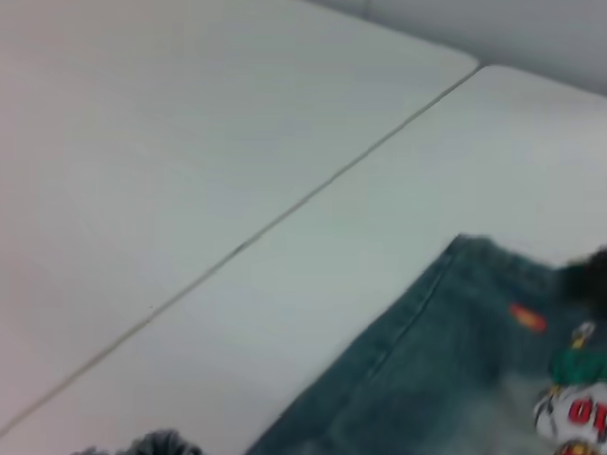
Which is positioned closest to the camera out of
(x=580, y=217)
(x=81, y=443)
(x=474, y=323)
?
(x=81, y=443)

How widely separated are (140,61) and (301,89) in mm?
189

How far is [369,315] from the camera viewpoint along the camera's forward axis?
48.4 centimetres

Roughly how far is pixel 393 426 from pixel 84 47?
0.597 m

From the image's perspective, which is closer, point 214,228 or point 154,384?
point 154,384

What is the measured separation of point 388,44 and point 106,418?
2.010ft

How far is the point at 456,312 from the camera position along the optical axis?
0.486m

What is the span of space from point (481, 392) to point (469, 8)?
0.551 m

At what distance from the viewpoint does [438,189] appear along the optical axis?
612mm

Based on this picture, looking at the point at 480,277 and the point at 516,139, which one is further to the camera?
the point at 516,139

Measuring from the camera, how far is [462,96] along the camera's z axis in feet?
2.486

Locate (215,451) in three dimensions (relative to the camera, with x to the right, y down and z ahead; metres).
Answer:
(-0.050, 0.128, 0.392)

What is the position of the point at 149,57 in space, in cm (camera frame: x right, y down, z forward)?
(-17.7, -19.6, 78.6)

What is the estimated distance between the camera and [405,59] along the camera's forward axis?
82.6 centimetres

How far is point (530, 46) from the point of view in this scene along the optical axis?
818 mm

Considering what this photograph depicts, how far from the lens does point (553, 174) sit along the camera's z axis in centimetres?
64.4

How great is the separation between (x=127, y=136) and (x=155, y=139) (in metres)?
0.028

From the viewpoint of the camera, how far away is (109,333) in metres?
0.455

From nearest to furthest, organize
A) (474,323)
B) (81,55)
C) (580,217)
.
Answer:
(474,323), (580,217), (81,55)

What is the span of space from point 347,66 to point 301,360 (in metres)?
0.453

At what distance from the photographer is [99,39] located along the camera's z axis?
81.6cm

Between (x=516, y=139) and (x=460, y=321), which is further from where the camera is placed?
(x=516, y=139)

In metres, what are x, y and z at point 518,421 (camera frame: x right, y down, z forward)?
(0.129, 0.117, 0.418)
